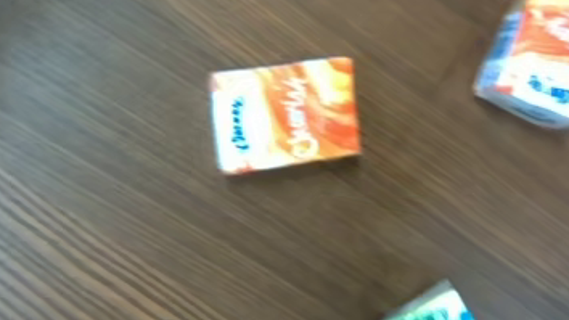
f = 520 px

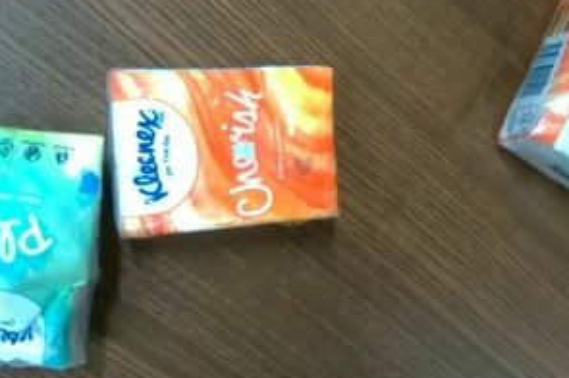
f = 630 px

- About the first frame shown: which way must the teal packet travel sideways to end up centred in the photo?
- Left.
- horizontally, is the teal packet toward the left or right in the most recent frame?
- Left.
